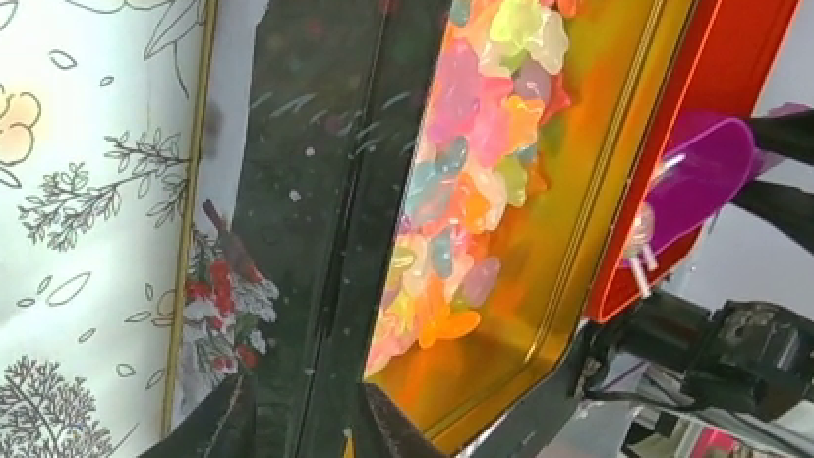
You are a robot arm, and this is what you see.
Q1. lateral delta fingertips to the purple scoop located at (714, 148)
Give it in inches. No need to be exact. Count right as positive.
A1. 8

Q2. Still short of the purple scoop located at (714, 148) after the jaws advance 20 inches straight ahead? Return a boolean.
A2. false

